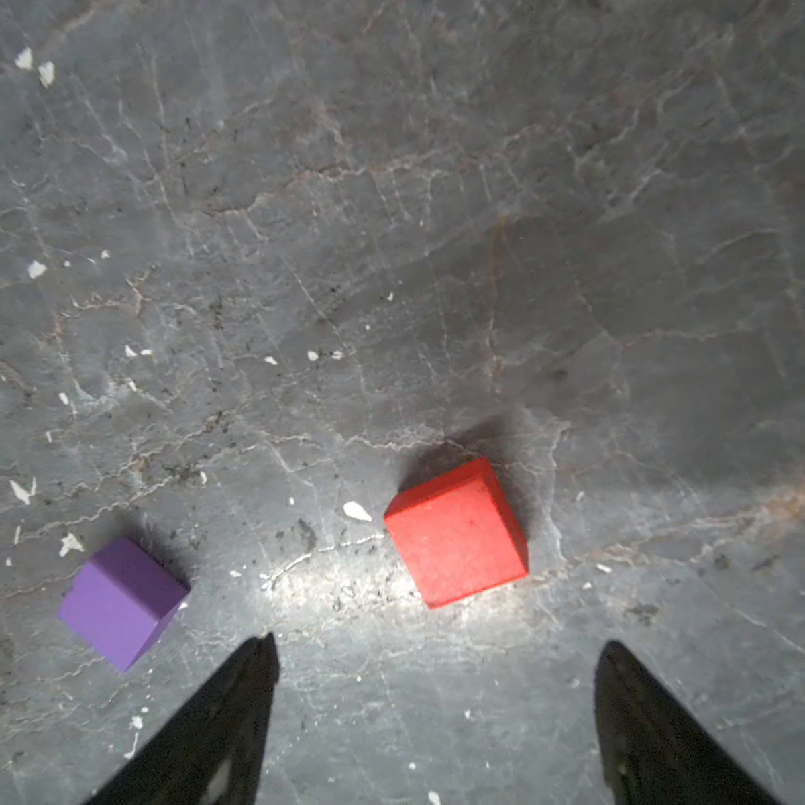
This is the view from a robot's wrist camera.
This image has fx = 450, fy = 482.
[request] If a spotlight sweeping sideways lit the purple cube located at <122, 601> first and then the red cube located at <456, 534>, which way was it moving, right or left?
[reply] Right
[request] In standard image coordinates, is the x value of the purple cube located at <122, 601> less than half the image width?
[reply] Yes
